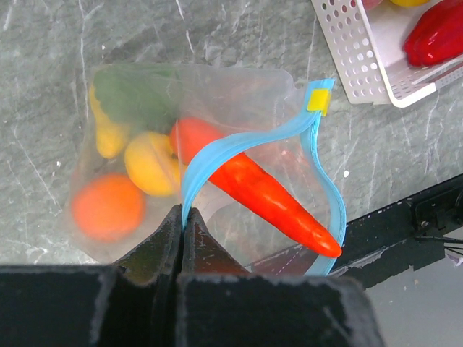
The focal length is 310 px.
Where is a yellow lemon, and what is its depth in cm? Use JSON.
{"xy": [150, 160], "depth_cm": 30.6}
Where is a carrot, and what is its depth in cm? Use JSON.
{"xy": [240, 177], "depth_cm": 25.6}
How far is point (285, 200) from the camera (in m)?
0.247
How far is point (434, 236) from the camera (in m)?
0.502
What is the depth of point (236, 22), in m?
0.391
